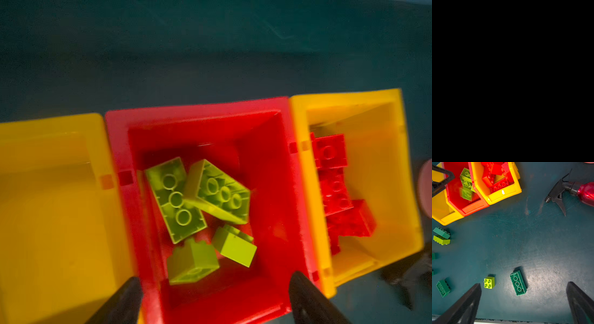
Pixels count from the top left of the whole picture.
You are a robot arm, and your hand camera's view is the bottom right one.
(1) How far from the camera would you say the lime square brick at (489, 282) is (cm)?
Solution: 32.8 centimeters.
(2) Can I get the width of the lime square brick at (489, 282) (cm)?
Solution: 3.7 centimeters.
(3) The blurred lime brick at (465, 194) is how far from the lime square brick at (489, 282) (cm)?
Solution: 31.3 centimeters.
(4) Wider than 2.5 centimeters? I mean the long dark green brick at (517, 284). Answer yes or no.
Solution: Yes.
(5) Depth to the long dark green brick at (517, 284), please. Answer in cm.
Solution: 29.3 centimeters.
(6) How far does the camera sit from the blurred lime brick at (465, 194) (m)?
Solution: 0.342 meters.
